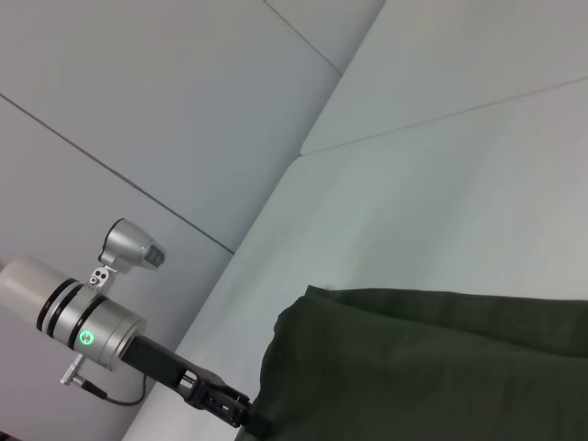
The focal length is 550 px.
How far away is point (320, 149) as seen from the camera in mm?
925

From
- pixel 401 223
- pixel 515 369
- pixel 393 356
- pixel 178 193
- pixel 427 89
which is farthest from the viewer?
pixel 178 193

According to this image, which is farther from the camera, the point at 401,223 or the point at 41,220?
the point at 41,220

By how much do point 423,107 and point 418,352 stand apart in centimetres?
38.7

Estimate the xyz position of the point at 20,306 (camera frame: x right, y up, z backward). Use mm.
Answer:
(-255, -76, -515)

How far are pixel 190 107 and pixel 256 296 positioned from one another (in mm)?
361

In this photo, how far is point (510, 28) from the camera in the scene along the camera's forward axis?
662 mm

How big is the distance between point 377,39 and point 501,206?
619mm

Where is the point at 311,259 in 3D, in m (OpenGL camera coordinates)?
(0.016, -0.047, -0.711)

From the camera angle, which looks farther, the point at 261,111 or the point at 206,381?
the point at 261,111

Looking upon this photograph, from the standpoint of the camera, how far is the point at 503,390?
36.2 cm

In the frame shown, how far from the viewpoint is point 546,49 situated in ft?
1.900

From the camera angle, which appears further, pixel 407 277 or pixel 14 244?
pixel 14 244

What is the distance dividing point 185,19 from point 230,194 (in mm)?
299

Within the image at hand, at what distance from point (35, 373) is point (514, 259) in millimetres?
708

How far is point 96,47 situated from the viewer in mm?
866

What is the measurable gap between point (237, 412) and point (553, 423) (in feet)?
0.958

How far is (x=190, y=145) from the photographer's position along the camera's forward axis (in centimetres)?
93.9

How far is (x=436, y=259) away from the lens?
514 millimetres

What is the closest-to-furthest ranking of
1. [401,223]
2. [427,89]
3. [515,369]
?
[515,369] → [401,223] → [427,89]

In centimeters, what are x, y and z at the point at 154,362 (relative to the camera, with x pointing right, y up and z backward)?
(-13.5, -13.0, -52.3)

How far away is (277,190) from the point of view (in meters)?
0.966

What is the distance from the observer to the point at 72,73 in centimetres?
85.1
